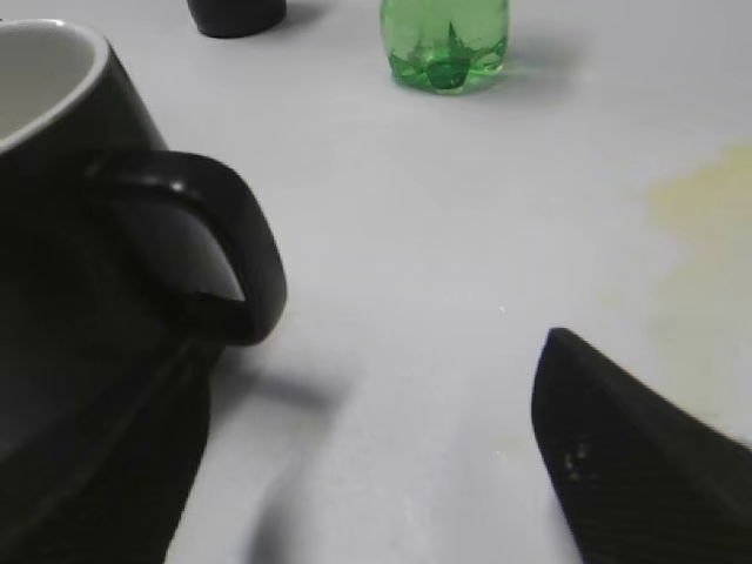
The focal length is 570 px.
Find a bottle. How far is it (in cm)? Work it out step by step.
Location: (444, 46)
Edges: (385, 46), (507, 46)
Span in pixels = 507 - 385 = 122 px
True span ~ 5.7 cm
Depth = focal length * true span / span in pixels = 570 * 5.7 / 122 = 26.6 cm
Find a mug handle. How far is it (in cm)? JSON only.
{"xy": [194, 182], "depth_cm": 11.2}
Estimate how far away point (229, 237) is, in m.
0.116
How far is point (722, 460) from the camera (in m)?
0.075
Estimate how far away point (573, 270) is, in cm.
18.4
